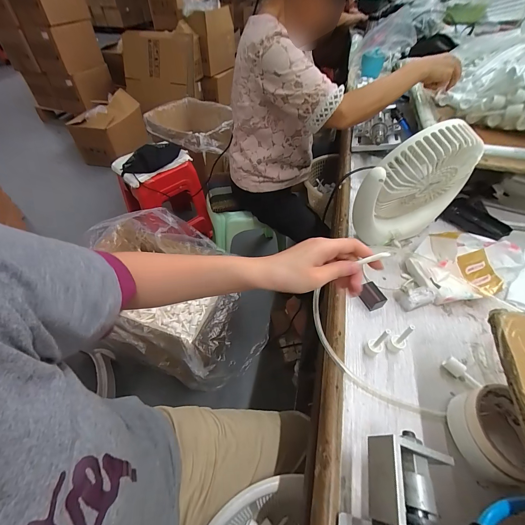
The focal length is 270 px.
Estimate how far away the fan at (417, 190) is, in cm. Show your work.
Opposite edges: (357, 236), (473, 129)
Physical span ≈ 25.8 cm
Span in the image = √((473 − 357)² + (236 − 129)²) = 158 px
Depth = focal length × physical span / span in the image = 270 × 25.8 / 158 = 44.1 cm
